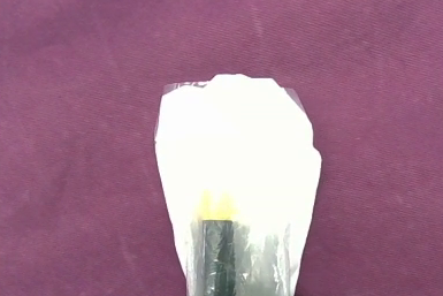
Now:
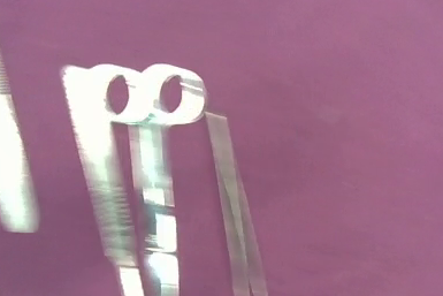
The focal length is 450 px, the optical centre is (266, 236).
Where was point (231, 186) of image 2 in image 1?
out of view
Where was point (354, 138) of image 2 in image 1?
out of view
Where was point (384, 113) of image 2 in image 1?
out of view
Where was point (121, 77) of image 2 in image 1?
out of view
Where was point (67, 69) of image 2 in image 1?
out of view
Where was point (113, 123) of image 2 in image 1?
out of view
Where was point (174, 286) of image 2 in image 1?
out of view
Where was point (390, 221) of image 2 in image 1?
out of view
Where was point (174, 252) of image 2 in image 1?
out of view
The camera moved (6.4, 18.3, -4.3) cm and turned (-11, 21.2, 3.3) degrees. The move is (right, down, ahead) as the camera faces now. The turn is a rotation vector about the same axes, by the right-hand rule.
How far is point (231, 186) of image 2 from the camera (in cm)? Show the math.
Same point in image 1: out of view, so can't triangulate
Depth by eye: about 25.2 cm
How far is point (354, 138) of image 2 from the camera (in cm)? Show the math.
Same point in image 1: out of view, so can't triangulate
Depth by eye: about 26.9 cm
